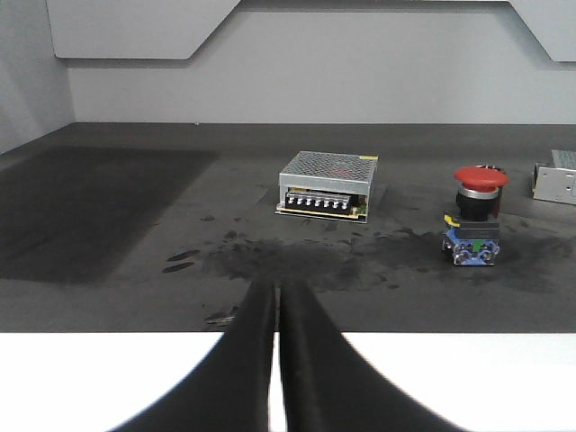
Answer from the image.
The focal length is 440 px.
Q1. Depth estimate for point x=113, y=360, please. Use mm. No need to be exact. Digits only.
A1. 233

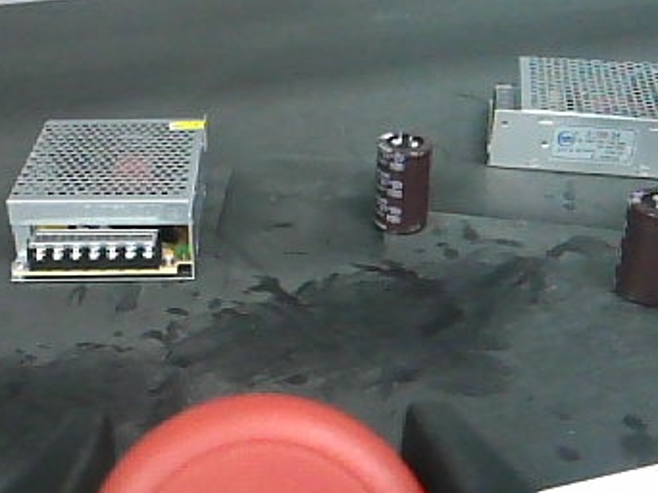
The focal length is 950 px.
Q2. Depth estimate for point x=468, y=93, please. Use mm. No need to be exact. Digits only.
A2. 722

